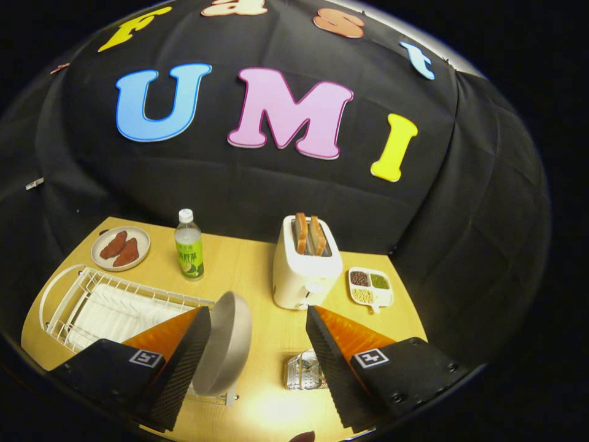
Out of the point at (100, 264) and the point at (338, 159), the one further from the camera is the point at (338, 159).
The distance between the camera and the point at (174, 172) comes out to 523 mm.
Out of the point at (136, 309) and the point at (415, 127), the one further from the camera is the point at (415, 127).
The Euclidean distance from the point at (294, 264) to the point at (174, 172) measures 479 mm.
